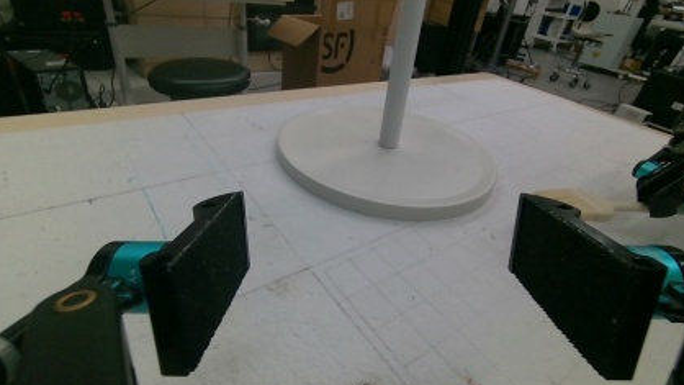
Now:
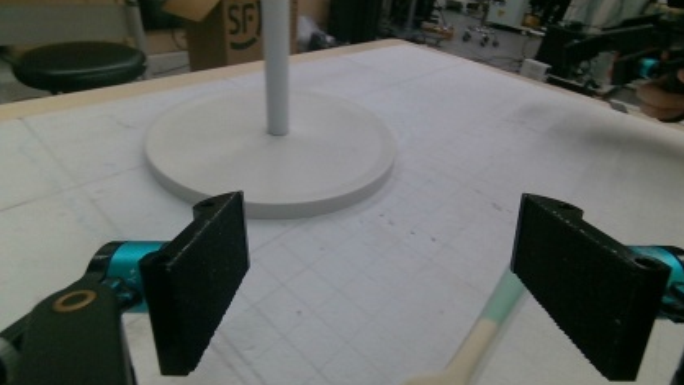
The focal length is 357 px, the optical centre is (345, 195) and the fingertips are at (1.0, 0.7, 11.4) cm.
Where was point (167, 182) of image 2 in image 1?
[298, 176]
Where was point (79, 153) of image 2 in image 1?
[226, 144]
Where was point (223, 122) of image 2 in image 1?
[339, 132]
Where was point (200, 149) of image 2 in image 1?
[323, 152]
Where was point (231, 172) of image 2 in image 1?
[350, 174]
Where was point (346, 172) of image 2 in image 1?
[451, 187]
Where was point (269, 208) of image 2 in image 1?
[383, 208]
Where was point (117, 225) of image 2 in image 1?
[259, 203]
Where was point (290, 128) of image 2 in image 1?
[399, 143]
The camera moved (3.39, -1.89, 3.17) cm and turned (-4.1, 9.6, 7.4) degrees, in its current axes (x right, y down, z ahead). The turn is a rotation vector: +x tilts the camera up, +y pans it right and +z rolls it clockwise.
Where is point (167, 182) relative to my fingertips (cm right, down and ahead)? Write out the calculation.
Match in image 1: (298, 176)
Lens distortion: small
Without the rotation = (298, 176) rotated by (4.1, -9.6, -7.4) degrees = (231, 160)
Parallax in x = 231 - 167 = 64 px
Pixels from centre = 231 - 345 = -114 px
Depth = (focal length · move right - pixels from centre · move ahead) / parallax = (357 · 3.39 - (-114) · 3.17) / 64 = (1210.23 - (-361.38)) / 64 = 1571.61 / 64 = 24.6 cm
Right of the camera = (x - centre x) · depth / focal length = (167 - 345) · 24.6 / 357 = -12.3 cm
Down from the camera = (y - centre y) · depth / focal length = (182 - 195) · 24.6 / 357 = -0.9 cm
From the fingertips = (right, down, depth) - fingertips = (-12.3, -0.9, 24.6) - (1.0, 0.7, 11.4) = (-13.3, -1.6, 13.2) cm
If I closed now, would that point be between the fingertips? no
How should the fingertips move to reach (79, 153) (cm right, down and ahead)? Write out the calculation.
Match in image 1: (226, 144)
Lens distortion: small
Without the rotation = (226, 144) rotated by (4.1, -9.6, -7.4) degrees = (145, 134)
Parallax in x = 145 - 79 = 66 px
Pixels from centre = 145 - 345 = -200 px
Depth = (focal length · move right - pixels from centre · move ahead) / parallax = (357 · 3.39 - (-200) · 3.17) / 66 = (1210.23 - (-634)) / 66 = 1844.23 / 66 = 27.9 cm
Right of the camera ≈ -21.1 cm
Down from the camera ≈ -3.3 cm
From the fingertips = (right, down, depth) - fingertips = (-21.1, -3.3, 27.9) - (1.0, 0.7, 11.4) = (-22.1, -4.0, 16.5) cm
If I closed now, would that point be between the fingertips? no
